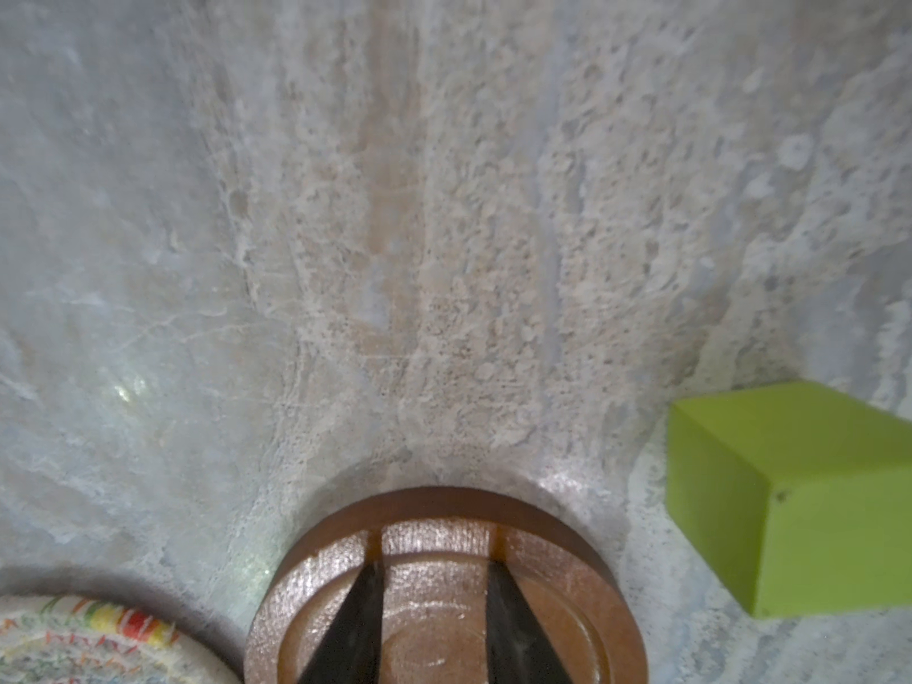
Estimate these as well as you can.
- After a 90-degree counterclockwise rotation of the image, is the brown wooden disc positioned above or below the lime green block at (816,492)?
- below
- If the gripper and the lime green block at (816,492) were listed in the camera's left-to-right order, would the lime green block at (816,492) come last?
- yes
